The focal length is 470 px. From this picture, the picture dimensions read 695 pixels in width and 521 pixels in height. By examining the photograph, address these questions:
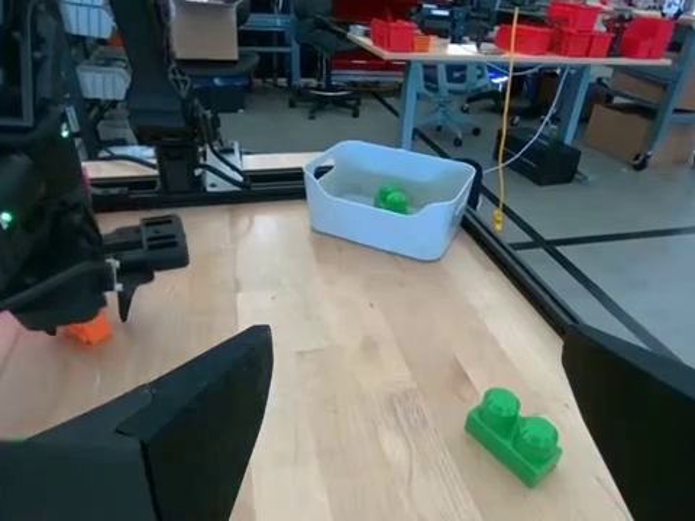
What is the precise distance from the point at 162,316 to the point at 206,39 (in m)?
1.974

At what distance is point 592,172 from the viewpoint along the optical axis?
10.130 ft

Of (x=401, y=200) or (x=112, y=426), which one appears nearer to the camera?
(x=112, y=426)

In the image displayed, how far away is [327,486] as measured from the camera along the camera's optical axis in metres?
0.310

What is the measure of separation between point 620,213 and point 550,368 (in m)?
2.613

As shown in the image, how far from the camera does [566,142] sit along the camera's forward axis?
10.091 ft

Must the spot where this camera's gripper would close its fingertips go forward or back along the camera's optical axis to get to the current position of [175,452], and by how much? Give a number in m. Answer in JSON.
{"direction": "back", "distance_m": 0.042}

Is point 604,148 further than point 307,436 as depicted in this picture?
Yes

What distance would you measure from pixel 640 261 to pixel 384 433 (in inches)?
89.87

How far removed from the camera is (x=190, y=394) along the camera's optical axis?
0.072m

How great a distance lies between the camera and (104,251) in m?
0.377

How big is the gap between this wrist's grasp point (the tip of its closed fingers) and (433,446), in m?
0.262

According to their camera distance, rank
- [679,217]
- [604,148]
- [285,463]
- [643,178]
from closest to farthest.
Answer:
[285,463], [679,217], [643,178], [604,148]

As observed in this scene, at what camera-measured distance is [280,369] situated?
0.398 meters

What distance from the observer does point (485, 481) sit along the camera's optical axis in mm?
314

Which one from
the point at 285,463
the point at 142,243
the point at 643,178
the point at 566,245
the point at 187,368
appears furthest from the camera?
the point at 643,178

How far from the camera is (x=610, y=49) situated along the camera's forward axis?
254.6 centimetres

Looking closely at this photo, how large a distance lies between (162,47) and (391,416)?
46.0 cm

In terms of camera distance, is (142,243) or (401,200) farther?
(401,200)

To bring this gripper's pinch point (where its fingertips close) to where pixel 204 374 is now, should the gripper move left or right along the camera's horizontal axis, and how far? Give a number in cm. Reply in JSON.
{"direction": "left", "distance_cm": 4.0}

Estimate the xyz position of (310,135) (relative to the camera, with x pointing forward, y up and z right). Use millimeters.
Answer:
(3307, 878, -253)

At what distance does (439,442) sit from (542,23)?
3.004 m

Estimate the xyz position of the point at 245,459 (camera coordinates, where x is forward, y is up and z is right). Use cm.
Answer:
(9.2, -3.9, -2.0)

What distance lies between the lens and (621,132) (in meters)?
3.217

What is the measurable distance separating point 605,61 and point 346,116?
1.883 meters

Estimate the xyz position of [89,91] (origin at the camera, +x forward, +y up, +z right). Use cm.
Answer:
(238.4, 83.8, -128.0)

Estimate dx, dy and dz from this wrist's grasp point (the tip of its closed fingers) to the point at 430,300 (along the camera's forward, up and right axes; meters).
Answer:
(0.378, -0.023, 0.071)
